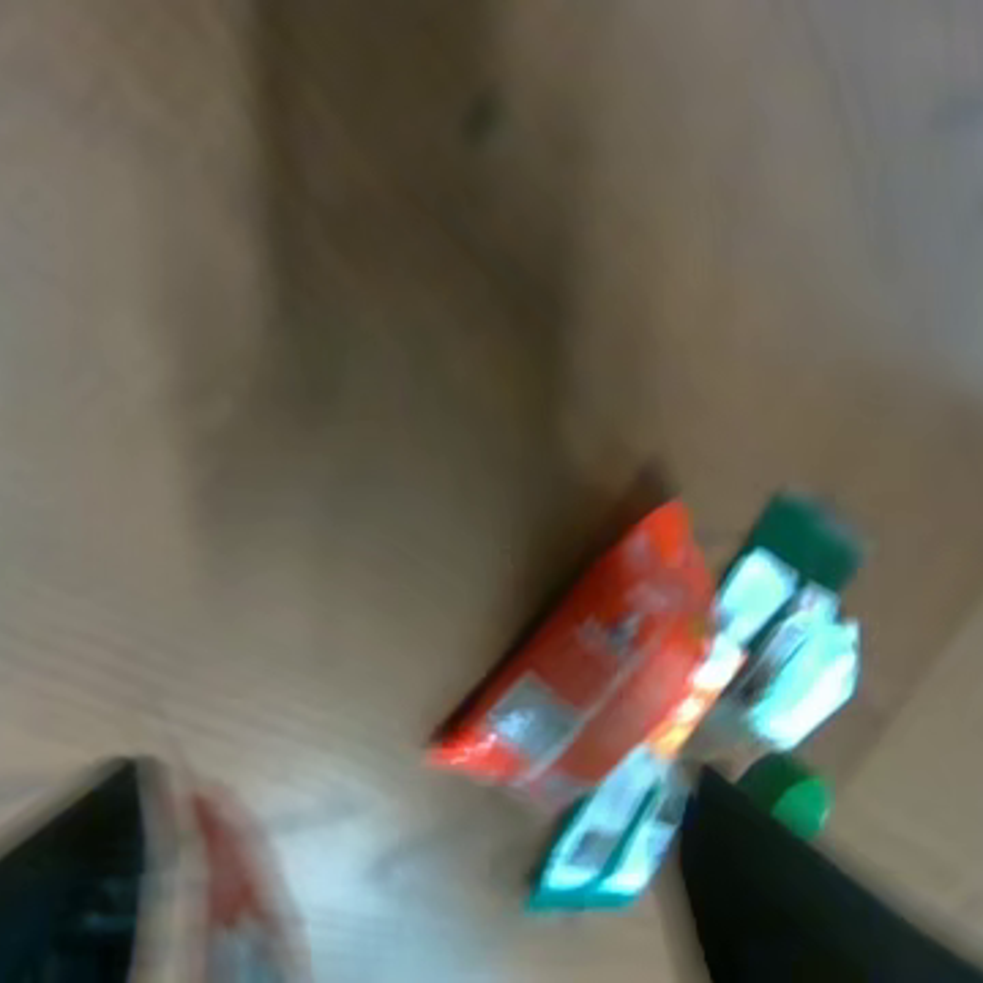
How much further along its pointing direction must the tool tip go to reach the level of the red bag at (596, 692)? In millimeters, please.
265 mm

Is the red bag to the gripper's left or to its right?
right

